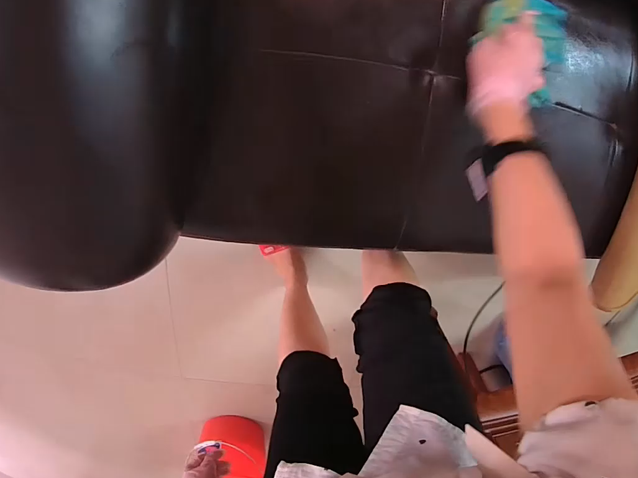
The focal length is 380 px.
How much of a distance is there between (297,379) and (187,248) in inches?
18.62

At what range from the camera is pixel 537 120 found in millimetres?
483

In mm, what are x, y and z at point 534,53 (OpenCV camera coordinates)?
(283, -236, 400)

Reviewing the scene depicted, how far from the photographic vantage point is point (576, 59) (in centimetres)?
44.5

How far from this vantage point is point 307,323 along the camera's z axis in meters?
0.83

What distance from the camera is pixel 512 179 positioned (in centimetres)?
36.7

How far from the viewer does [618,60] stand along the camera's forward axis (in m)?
0.45

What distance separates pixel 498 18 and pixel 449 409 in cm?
51.2

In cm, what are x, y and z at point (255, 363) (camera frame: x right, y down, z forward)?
(-20.8, 41.1, 120.5)

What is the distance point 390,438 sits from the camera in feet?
1.47

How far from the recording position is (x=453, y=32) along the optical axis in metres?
0.44

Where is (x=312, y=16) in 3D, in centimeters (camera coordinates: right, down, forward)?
(-0.8, -27.8, 42.2)

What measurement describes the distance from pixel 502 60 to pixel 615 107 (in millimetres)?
314

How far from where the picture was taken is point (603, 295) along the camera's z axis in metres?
0.64

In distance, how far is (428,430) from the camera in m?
0.44
